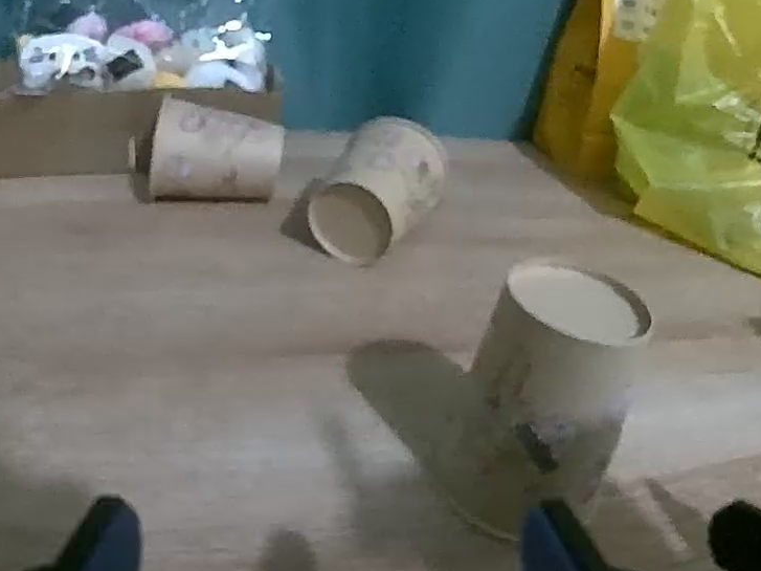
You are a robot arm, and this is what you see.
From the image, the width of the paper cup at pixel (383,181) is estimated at 57 mm.
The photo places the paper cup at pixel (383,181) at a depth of 346 mm.
